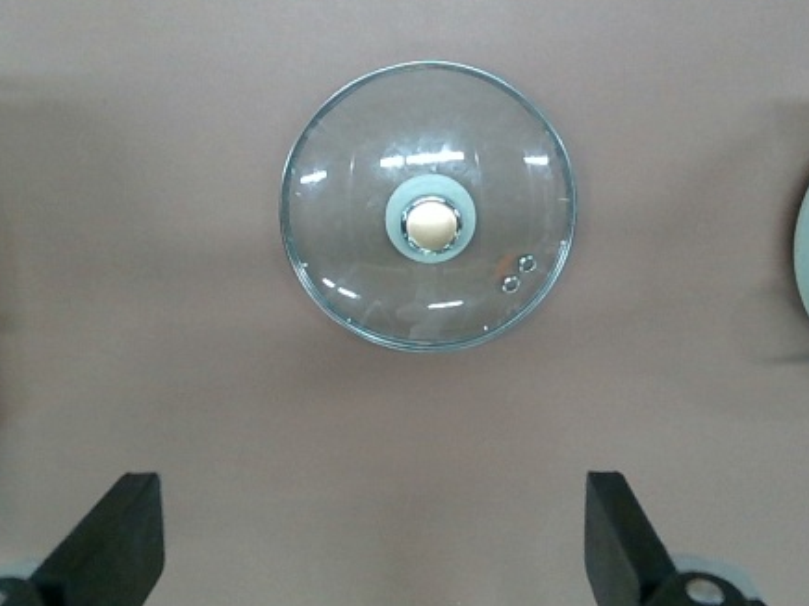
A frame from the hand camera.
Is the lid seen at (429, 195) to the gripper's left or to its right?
right
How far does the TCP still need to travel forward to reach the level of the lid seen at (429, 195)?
15.2 inches
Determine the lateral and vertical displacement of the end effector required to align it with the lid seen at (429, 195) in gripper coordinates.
0.6 inches to the right, then 1.8 inches up
